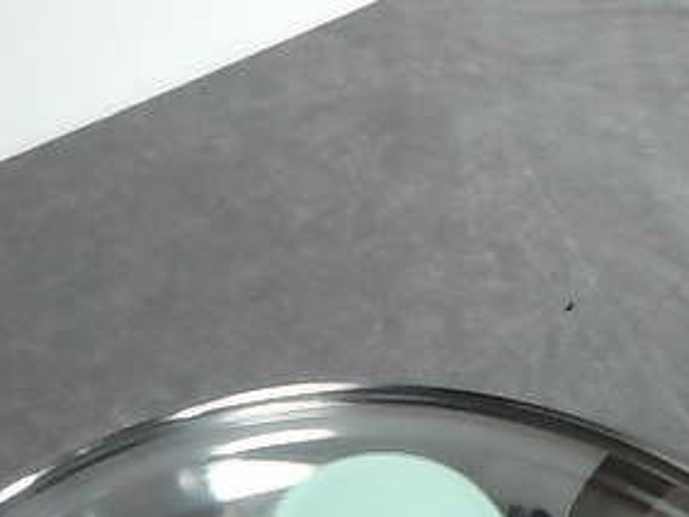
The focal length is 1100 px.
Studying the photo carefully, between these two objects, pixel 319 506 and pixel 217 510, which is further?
pixel 217 510

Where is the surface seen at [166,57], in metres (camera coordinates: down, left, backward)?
(-0.114, 0.101, -0.634)

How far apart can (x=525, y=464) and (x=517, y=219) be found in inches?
14.07

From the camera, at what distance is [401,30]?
2.360ft

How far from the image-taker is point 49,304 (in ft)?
1.542

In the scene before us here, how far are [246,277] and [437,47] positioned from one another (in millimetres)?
272

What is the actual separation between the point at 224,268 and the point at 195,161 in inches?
3.93

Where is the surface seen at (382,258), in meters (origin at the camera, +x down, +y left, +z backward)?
(0.000, -0.017, -0.502)

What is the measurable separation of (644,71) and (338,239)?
0.264 metres

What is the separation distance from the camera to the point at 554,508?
0.176 metres

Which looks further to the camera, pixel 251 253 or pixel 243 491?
pixel 251 253

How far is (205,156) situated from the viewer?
579 millimetres

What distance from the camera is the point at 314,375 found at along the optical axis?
434 millimetres

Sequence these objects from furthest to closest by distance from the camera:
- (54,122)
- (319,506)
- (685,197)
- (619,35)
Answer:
1. (619,35)
2. (54,122)
3. (685,197)
4. (319,506)

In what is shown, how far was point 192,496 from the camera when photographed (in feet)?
0.583

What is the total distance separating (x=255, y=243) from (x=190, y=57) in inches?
7.22

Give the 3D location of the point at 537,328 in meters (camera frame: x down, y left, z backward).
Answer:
(0.030, -0.081, -0.459)

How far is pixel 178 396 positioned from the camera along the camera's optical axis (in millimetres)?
421

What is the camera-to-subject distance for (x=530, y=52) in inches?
27.32

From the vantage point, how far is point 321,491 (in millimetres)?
117

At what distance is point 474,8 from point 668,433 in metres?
0.420

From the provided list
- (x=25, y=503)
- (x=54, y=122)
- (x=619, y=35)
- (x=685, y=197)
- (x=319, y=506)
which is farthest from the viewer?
(x=619, y=35)

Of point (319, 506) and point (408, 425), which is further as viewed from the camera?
point (408, 425)
